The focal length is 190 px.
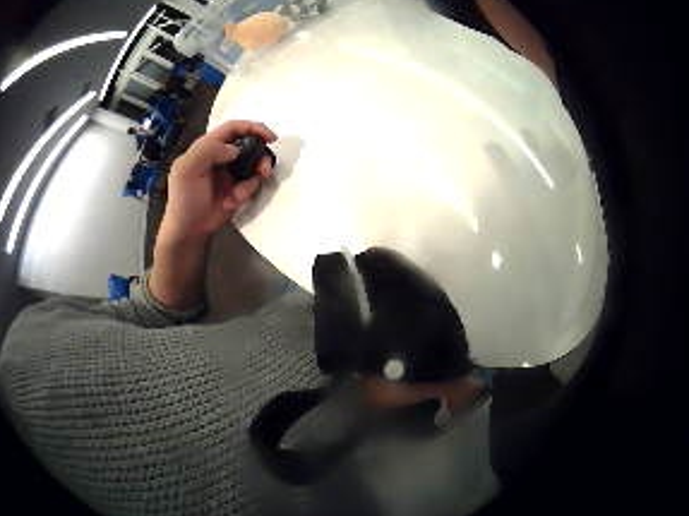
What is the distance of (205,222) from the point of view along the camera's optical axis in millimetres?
162

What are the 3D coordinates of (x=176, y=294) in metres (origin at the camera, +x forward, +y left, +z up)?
(0.178, 0.215, -0.054)

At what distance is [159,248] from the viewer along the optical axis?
0.470 ft

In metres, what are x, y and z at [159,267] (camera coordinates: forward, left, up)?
(0.153, 0.219, -0.017)

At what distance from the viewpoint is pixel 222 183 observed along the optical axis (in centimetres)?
17.0

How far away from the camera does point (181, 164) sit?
117 mm

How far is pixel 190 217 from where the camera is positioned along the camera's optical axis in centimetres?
14.4

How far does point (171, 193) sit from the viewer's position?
12.4cm

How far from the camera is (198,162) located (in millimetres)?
125

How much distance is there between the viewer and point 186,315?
20.3 cm

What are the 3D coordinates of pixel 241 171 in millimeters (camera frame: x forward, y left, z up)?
(173, 112, 98)

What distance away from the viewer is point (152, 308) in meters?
0.166
